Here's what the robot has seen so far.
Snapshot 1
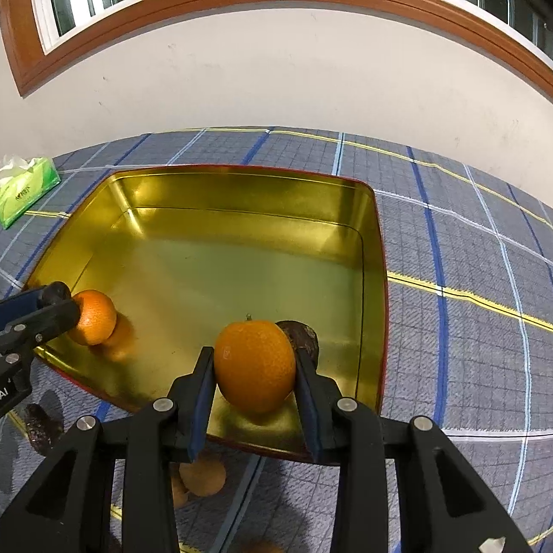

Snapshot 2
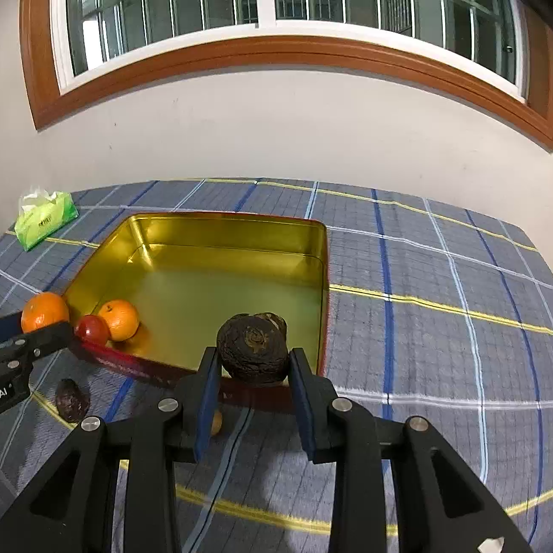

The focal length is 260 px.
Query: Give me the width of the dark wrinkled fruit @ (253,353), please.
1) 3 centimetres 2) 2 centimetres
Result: 1)
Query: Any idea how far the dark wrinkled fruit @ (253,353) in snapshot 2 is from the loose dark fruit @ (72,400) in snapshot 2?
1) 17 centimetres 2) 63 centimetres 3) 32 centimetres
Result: 1)
